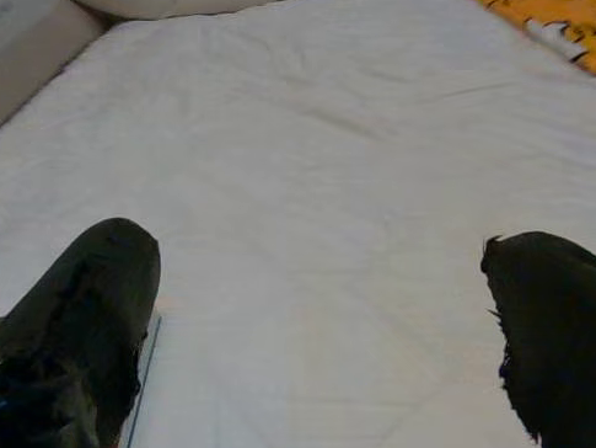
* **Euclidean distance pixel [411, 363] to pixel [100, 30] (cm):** 100
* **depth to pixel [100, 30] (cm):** 102
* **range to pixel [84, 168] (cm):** 55
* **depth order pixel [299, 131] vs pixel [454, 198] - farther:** pixel [299, 131]
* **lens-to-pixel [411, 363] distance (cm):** 30
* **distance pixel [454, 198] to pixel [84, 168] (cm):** 40
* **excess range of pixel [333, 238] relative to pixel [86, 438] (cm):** 34
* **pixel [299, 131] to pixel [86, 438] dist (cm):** 51
